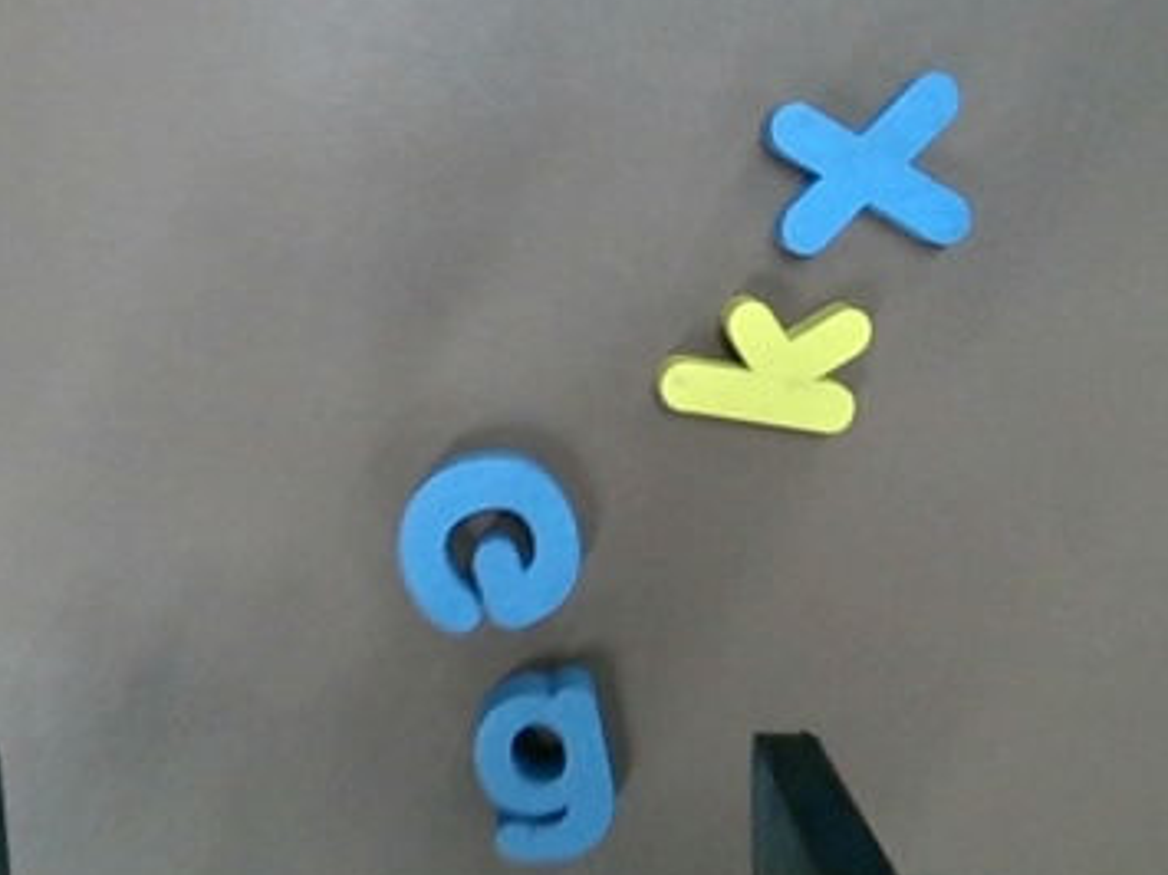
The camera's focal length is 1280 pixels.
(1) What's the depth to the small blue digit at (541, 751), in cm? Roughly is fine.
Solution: Around 24 cm.
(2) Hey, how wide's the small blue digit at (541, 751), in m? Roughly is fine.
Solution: Around 0.02 m.
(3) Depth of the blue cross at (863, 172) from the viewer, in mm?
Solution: Around 213 mm.
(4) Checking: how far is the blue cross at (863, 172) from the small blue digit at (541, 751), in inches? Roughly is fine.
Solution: Around 5 in.
